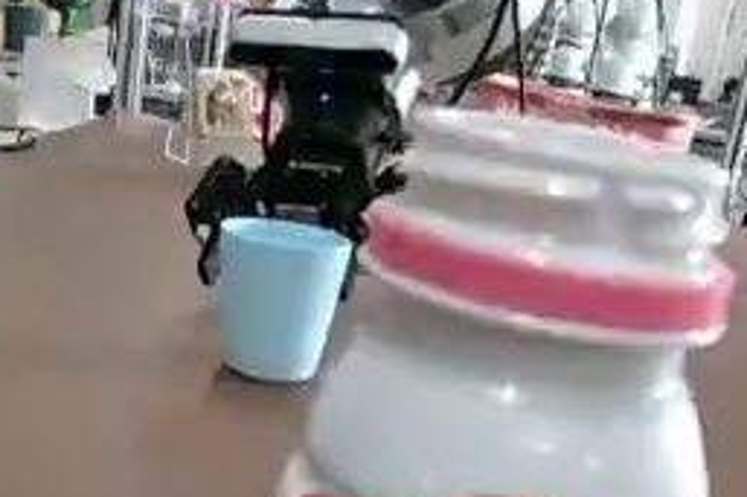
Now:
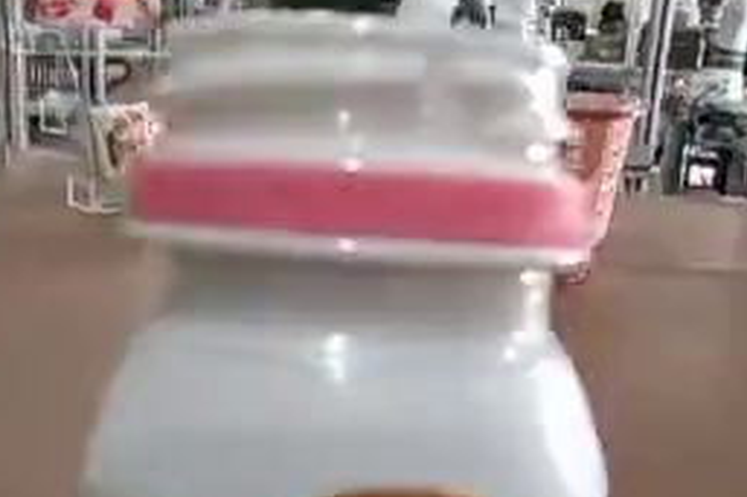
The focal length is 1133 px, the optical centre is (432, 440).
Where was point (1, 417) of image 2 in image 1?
[69, 271]
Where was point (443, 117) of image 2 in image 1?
moved
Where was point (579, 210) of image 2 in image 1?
moved
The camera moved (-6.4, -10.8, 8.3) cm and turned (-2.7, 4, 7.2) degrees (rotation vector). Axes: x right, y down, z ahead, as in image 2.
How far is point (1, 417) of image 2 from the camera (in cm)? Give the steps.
Match in image 1: (69, 271)
Lens distortion: small
Corrected for the turn = (69, 271) rotated by (2.7, -4, -7.2) degrees = (-46, 265)
Parallax in y = 265 − 417 = -152 px
Pixels from centre = 265 − 440 = -175 px
Depth = (focal length × move down − pixels from centre × move ahead) ÷ parallax = (1133 × (-10.8) − (-175) × 8.3) ÷ (-152) = (-12236.4 − (-1452.5)) ÷ (-152) = -10783.9 ÷ (-152) = 70.9 cm
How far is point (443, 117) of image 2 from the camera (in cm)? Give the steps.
Match in image 1: it moved, so can't triangulate
Depth by eye ≈ 8.6 cm
